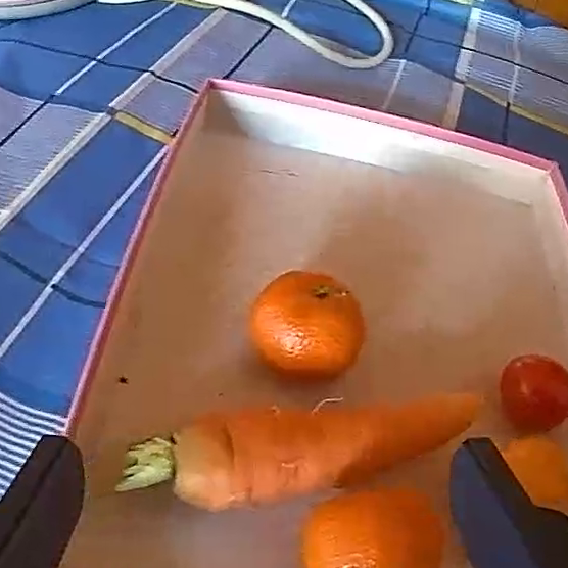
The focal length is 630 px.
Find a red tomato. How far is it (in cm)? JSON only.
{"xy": [536, 389], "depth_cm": 21.1}
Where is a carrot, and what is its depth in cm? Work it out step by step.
Location: (319, 444)
Edges: (293, 409), (305, 493)
Apparent size = sqrt((305 - 293)^2 + (493 - 409)^2) = 85 px
Real size ≈ 2.5 cm
Depth = focal length * real size / apparent size = 630 * 2.5 / 85 = 18.5 cm
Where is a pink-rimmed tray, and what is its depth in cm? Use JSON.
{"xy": [156, 219], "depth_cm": 23.9}
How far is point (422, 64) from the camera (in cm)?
40.2
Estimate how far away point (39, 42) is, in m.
0.37
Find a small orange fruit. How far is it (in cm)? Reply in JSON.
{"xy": [545, 468], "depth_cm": 18.0}
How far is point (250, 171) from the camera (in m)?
0.30
